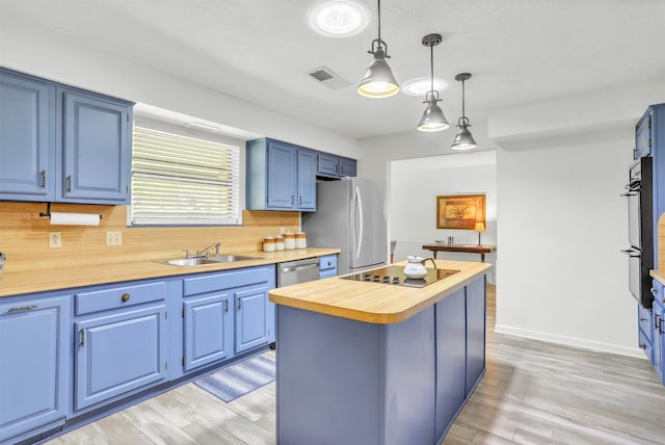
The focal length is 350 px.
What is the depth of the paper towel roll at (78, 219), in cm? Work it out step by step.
Opposite edges: (49, 218), (100, 220)
Real size ~ 34.8 cm
Size in pixels = sqrt((100 - 49)**2 + (220 - 218)**2) = 51 px
Distance from the camera = focal length * real size / size in pixels = 350 * 34.8 / 51 = 238.8 cm
